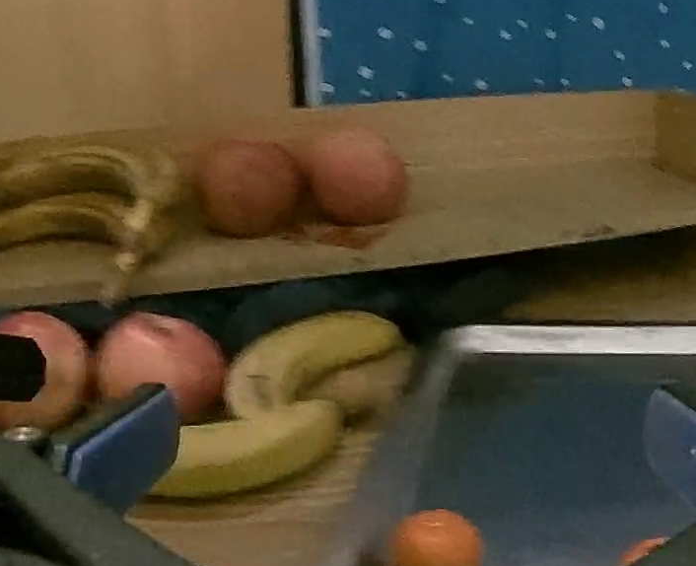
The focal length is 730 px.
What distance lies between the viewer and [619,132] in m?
0.553

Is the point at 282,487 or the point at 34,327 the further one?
the point at 34,327

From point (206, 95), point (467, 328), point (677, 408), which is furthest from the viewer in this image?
point (206, 95)

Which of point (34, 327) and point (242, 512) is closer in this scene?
point (242, 512)

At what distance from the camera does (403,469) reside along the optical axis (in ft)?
1.042

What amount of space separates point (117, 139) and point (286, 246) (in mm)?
137

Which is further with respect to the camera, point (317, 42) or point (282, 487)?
point (317, 42)

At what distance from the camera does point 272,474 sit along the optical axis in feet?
1.045

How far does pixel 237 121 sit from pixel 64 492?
1.453ft

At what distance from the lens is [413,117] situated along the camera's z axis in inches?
20.47

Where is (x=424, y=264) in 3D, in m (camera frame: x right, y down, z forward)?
(0.049, -0.012, 0.467)

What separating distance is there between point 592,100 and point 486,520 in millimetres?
373

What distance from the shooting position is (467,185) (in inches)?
20.61

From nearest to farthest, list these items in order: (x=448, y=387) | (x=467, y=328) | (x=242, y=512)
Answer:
(x=242, y=512) → (x=448, y=387) → (x=467, y=328)

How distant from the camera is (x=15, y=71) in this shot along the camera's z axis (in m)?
0.473

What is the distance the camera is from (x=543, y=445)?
344 millimetres

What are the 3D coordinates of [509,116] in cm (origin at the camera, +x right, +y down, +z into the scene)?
(12.2, -12.5, 53.4)

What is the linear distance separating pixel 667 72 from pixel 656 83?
0.014 meters

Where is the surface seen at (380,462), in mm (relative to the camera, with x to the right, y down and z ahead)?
(13, 80, 320)

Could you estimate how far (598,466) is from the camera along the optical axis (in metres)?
0.319

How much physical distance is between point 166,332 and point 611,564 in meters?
0.241

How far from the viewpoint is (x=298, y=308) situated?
429 millimetres

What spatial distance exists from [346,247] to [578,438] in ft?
0.577
